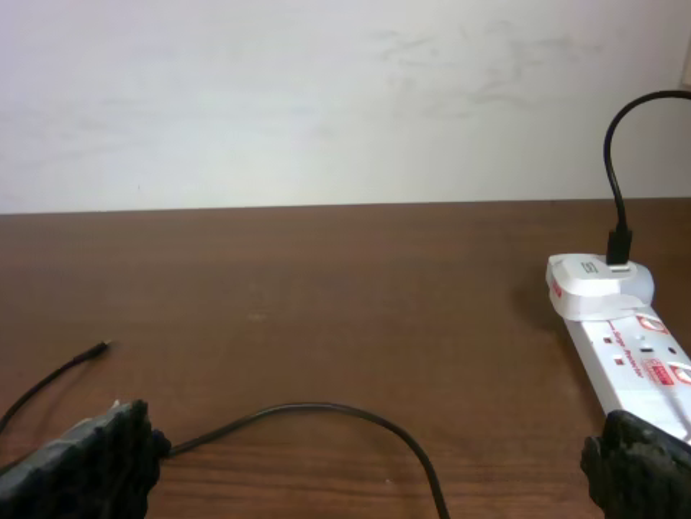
Depth-wise, the spot at pixel 631,485 or the spot at pixel 501,54: which comes first?

spot at pixel 631,485

Out of the spot at pixel 59,364 and the spot at pixel 295,147, which is closer in?

spot at pixel 59,364

I wonder if the spot at pixel 258,382 is further away from the camera than the spot at pixel 510,42.

No.

Does the spot at pixel 409,84 sit beyond the 0.26 metres mark from the camera?

Yes.

I'm wondering how far the spot at pixel 409,84 is from the spot at pixel 510,42. Use meters. Number only.

0.122

How far does the spot at pixel 631,485 sit from the spot at pixel 295,147 in meters? Number only.

0.567

